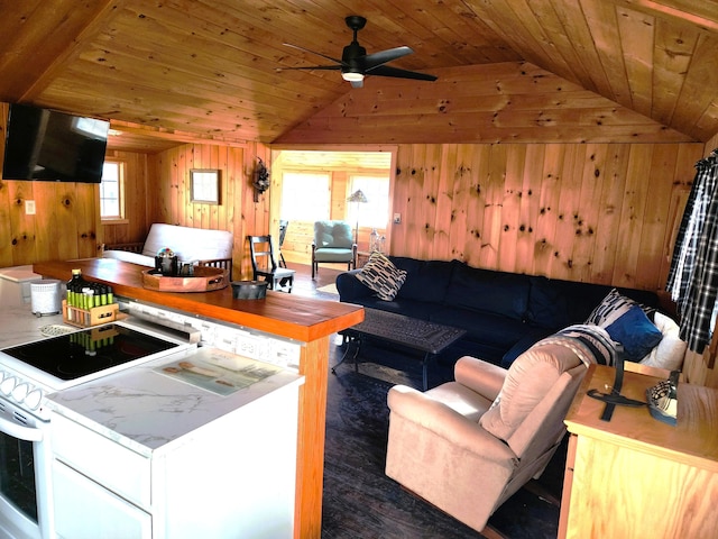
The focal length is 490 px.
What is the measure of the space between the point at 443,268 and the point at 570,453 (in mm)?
3644

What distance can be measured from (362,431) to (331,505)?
0.76m

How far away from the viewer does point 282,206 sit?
9.96 meters

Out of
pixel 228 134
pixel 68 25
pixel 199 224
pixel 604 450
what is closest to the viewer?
pixel 604 450

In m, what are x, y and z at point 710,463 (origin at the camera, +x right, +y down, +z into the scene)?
(0.85, 0.47, 1.20)

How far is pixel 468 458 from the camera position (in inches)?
85.6

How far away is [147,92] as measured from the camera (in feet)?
14.7

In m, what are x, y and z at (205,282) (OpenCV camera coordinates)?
(-0.64, 0.05, 2.05)

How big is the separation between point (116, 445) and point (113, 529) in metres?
0.26

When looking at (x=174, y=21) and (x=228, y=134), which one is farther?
(x=228, y=134)

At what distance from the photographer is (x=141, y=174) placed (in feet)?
24.5

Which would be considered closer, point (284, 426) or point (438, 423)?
point (284, 426)

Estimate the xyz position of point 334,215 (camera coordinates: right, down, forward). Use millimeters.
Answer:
(-457, -1031, 9352)

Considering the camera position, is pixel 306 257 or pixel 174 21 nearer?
pixel 174 21

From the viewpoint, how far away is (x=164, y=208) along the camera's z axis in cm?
753

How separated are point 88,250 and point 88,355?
3222mm

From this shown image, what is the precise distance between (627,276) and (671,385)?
125 inches

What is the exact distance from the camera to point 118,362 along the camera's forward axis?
1.75 meters

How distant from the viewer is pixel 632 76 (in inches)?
108

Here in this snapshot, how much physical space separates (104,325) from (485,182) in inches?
149

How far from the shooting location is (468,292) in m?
4.73

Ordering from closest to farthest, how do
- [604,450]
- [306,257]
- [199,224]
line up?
[604,450]
[199,224]
[306,257]

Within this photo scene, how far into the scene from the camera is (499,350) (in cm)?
407
